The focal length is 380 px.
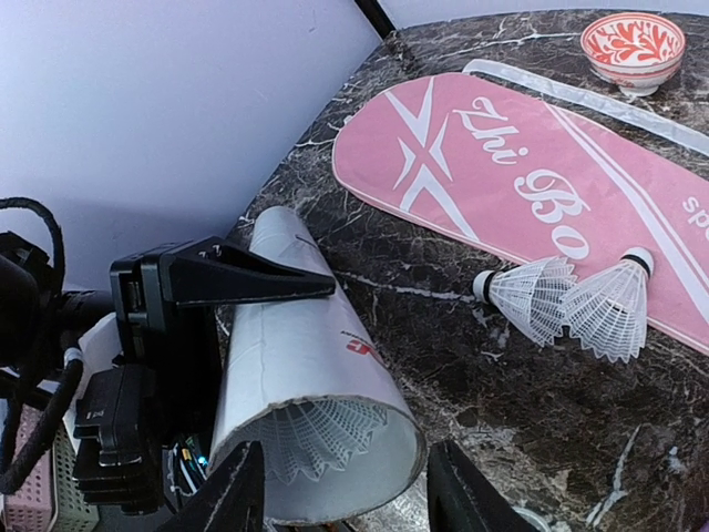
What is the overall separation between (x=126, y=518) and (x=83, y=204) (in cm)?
48.0

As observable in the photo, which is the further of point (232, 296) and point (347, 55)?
point (347, 55)

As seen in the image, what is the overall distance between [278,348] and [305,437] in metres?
0.051

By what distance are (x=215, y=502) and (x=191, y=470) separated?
40.7 cm

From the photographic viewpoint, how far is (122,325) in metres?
0.151

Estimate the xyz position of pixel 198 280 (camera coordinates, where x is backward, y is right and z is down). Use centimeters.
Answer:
(-15.3, -6.1, 0.6)

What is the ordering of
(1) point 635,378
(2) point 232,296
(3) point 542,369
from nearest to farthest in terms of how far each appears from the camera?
(2) point 232,296 → (1) point 635,378 → (3) point 542,369

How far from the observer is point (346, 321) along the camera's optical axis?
0.155 m

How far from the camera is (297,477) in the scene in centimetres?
13.6

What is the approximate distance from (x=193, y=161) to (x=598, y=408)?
63.4 centimetres

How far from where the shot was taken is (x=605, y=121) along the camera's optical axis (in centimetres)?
29.8

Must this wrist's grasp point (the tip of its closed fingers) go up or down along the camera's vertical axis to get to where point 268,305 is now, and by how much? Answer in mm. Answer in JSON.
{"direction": "up", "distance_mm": 35}

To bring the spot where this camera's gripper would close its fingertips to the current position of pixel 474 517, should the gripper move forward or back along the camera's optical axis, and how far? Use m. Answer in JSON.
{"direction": "back", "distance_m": 0.034}

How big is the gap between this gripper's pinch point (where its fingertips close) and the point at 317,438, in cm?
6.3

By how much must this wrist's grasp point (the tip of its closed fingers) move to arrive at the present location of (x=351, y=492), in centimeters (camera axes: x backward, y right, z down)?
(-3.5, 0.2, 3.5)

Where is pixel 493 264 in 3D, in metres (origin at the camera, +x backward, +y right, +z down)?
(-0.308, 0.127, -0.002)

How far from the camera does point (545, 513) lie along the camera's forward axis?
18.6 cm

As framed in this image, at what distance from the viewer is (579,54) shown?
1.185 ft

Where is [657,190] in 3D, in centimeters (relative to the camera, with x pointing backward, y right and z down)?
(-22.6, 24.8, -6.1)

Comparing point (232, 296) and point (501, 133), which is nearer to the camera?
point (232, 296)

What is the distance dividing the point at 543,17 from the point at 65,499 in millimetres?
1064

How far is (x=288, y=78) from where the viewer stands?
651mm

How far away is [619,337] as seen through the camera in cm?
20.6

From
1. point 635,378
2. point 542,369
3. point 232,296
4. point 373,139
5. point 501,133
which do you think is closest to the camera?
point 232,296

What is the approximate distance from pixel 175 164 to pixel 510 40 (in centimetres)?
55.9

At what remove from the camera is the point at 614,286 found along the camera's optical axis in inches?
7.88

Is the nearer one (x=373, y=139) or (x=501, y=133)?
(x=501, y=133)
